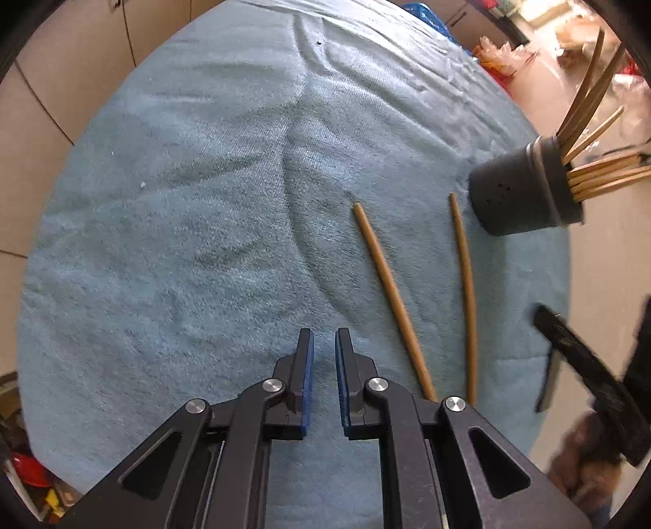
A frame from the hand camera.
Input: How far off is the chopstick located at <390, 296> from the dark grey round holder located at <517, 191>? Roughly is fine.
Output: 0.14 meters
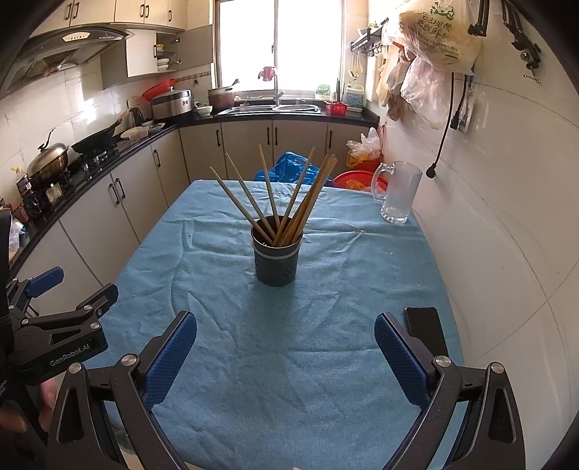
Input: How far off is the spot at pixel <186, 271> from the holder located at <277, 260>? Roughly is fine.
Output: 0.20 meters
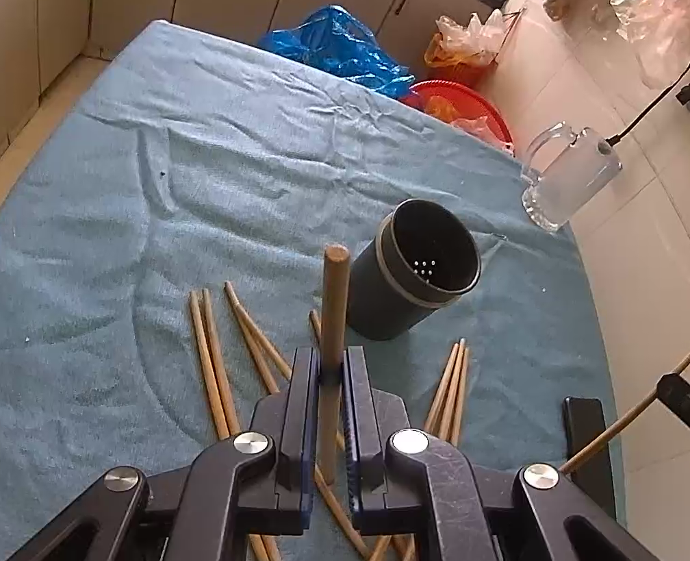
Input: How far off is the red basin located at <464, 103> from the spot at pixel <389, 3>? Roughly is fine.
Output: 0.56 meters
